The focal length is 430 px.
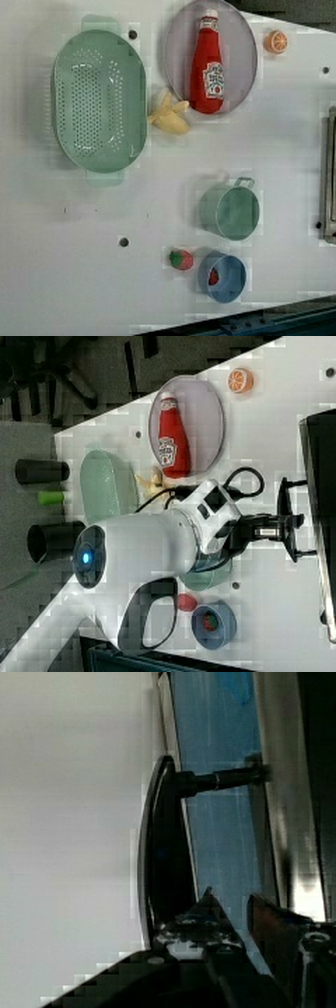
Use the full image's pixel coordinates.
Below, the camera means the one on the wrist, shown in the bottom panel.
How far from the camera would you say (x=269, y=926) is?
0.16 m

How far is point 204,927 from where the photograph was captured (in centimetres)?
13.4

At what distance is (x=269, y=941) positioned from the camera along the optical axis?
0.522 feet

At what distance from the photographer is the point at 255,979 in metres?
0.08

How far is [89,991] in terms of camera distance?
0.09 metres

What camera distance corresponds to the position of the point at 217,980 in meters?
0.09

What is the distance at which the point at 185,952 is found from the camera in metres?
0.11

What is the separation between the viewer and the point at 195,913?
0.15 meters

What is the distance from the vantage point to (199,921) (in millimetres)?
141
